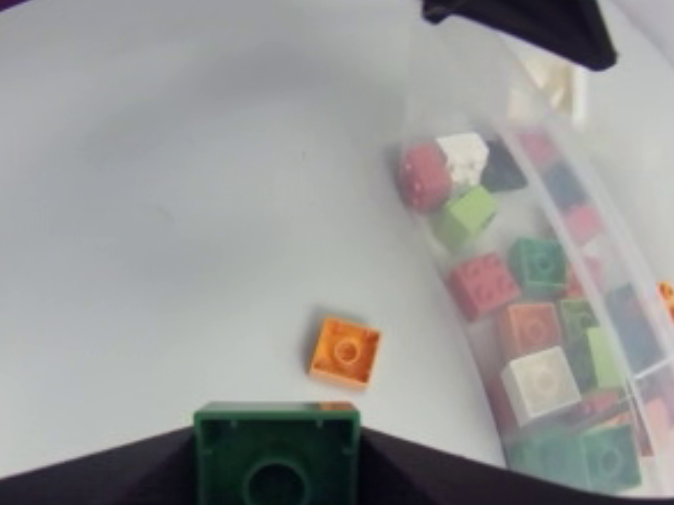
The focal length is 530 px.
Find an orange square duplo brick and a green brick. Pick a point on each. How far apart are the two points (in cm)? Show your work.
Orange square duplo brick: at (342, 360), depth ≈ 27.1 cm
Green brick: at (275, 446), depth ≈ 9.5 cm
Difference in the image plane ≈ 3.2 cm
Depth difference = 27.1 - 9.5 = 17.6 cm
Distance = sqrt(difference in the image plane^2 + depth difference^2) = sqrt(3.2^2 + 17.6^2) = 17.9 cm
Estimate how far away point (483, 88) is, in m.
0.16
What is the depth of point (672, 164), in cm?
34.7
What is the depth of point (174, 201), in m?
0.34
